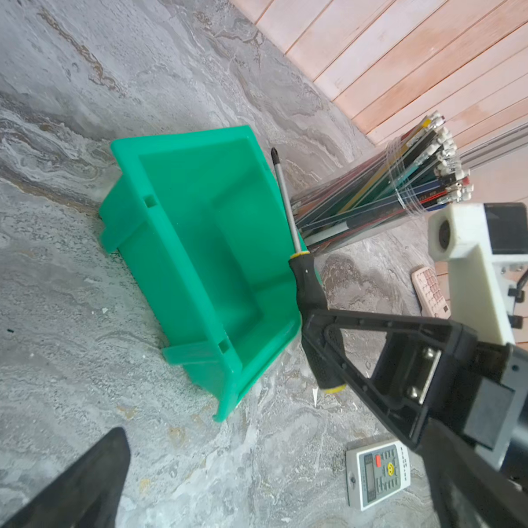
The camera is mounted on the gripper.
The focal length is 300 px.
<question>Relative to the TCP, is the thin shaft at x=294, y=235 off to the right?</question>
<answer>yes</answer>
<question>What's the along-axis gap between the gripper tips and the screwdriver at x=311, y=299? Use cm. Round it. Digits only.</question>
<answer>9</answer>
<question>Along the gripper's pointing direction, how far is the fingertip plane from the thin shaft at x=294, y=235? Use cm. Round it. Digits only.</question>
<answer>15</answer>
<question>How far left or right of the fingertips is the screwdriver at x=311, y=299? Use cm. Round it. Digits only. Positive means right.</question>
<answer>+2</answer>
